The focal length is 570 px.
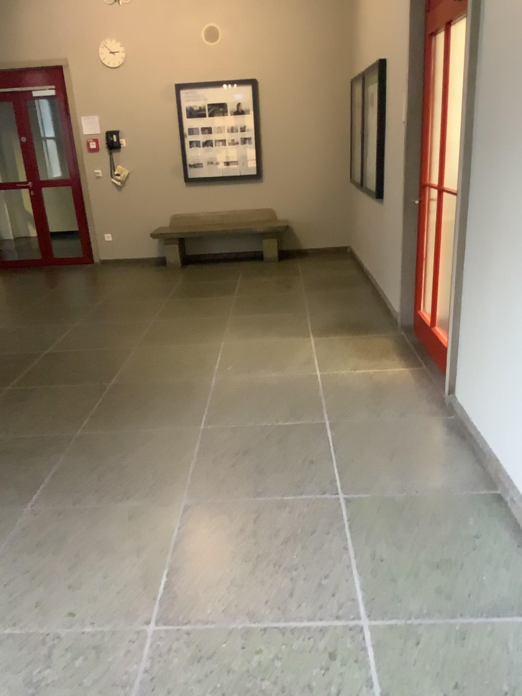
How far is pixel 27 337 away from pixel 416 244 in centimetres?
320

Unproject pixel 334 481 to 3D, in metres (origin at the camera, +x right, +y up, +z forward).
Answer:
(0.34, -0.63, 2.58)

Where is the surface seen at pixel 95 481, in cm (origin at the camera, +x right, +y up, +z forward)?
(-78, -66, 270)

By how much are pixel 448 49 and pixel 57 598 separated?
328 cm

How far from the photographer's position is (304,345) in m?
4.23

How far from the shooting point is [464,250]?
2787 millimetres

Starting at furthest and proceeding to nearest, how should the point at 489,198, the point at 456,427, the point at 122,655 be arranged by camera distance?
the point at 456,427 → the point at 489,198 → the point at 122,655

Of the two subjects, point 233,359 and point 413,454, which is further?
point 233,359

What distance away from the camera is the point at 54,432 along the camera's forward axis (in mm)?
3189

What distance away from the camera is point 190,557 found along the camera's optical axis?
2166mm

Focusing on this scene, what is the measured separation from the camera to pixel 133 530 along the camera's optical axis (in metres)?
2.34

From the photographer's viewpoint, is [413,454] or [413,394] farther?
[413,394]

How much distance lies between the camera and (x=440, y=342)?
11.2 feet

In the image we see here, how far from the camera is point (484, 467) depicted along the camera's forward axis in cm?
254

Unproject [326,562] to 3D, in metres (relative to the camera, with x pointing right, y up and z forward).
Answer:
(0.24, -0.81, 2.09)

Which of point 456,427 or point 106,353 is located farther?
point 106,353

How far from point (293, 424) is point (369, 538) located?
99 cm

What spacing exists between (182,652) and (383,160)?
3.96m

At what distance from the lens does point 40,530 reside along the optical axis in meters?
2.38

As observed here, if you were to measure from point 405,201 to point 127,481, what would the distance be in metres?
2.67

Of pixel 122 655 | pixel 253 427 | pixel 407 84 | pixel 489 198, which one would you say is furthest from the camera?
pixel 407 84

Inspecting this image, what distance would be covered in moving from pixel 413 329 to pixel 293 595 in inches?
95.3

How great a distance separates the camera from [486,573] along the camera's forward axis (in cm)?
199
